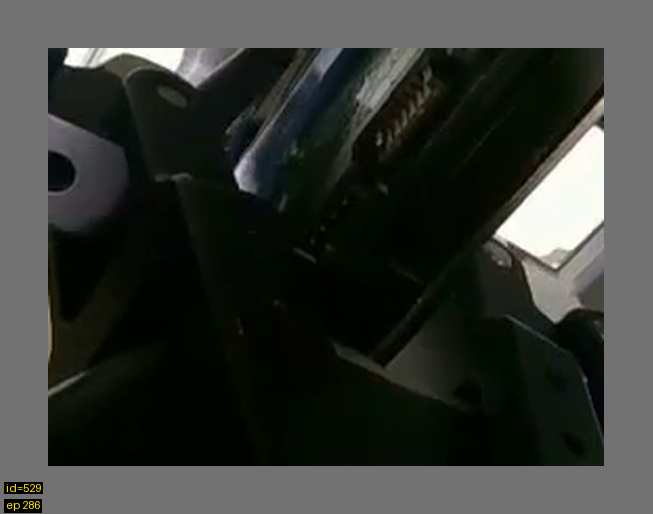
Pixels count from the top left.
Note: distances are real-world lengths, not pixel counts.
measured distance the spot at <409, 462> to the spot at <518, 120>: 1.6 in
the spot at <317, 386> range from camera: 3.0 in
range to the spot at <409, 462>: 3.1 in
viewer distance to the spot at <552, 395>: 3.6 in
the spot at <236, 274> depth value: 3.2 in
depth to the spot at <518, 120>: 3.8 in
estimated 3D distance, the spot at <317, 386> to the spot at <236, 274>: 0.6 in
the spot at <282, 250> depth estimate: 3.5 in
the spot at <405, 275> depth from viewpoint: 4.1 in
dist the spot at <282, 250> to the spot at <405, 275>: 0.8 in
